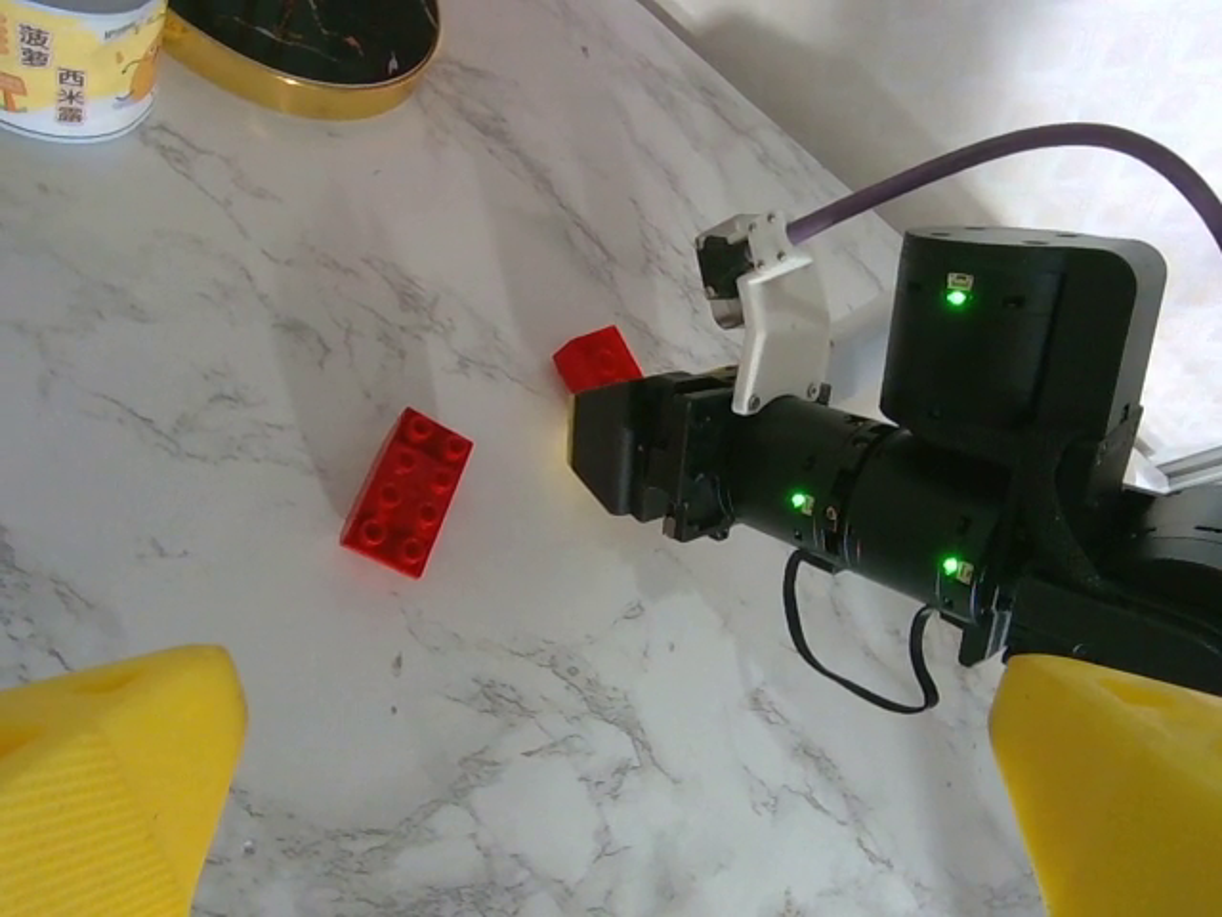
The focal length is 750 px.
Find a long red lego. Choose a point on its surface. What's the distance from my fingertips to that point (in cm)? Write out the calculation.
Where the fingertips would meet: at (616, 688), depth ≈ 9.5 cm
Long red lego: at (396, 516), depth ≈ 28.3 cm
Ahead = object depth − fingertip depth = 28.3 − 9.5 = 18.8 cm
Right of the fingertips ≈ -8.1 cm
Down from the fingertips ≈ -0.6 cm
Straight-line distance = √(ahead² + right² + down²) = √(18.8² + (-8.1)² + (-0.6)²) = 20.5 cm
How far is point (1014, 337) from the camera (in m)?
0.206
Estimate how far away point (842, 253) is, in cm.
57.9
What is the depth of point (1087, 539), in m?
0.212
